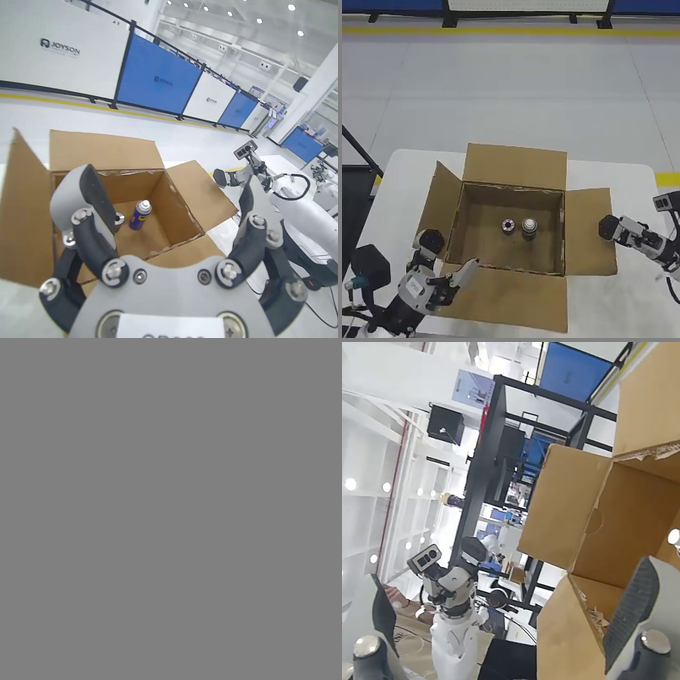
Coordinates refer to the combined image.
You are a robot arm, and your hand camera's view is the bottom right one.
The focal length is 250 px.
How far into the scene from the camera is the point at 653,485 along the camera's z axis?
1.546 ft

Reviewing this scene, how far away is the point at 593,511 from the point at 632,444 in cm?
15.1

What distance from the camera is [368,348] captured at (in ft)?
12.866

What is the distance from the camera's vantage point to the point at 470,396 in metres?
4.023

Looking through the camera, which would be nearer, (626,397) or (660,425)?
(660,425)

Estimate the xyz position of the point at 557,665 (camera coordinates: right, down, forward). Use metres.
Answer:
(0.062, 0.217, 0.327)

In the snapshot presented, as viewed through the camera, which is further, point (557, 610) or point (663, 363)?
point (557, 610)

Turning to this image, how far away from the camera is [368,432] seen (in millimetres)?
5242

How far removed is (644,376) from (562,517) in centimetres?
26.4

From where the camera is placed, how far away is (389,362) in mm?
3961

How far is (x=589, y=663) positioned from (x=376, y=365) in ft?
15.809

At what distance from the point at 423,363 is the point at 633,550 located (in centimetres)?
438.1

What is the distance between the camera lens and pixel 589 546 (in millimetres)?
495

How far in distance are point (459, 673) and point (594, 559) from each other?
40.2 centimetres

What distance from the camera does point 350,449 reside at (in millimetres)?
4876

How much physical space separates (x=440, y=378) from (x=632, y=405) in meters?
4.200

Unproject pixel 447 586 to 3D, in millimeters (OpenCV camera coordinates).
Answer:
(-118, 143, 452)

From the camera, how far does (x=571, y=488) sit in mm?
501

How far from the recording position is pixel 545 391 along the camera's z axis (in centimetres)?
96.3

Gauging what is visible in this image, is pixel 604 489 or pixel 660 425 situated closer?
pixel 660 425

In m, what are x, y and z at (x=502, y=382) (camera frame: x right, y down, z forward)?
(-0.034, -0.439, 0.946)
